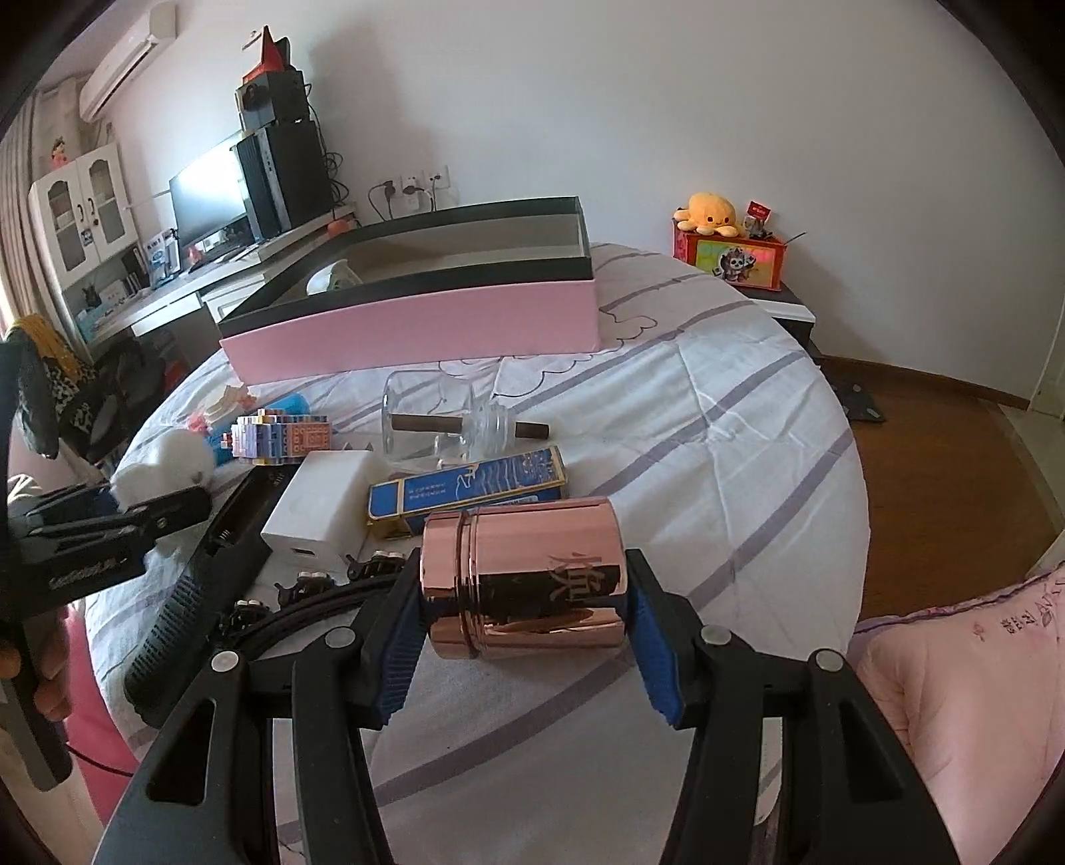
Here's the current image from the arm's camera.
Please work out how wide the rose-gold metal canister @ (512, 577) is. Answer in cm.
4.9 cm
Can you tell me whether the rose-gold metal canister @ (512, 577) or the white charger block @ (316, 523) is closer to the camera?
the rose-gold metal canister
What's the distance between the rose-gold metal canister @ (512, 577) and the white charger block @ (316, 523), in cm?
8.9 cm
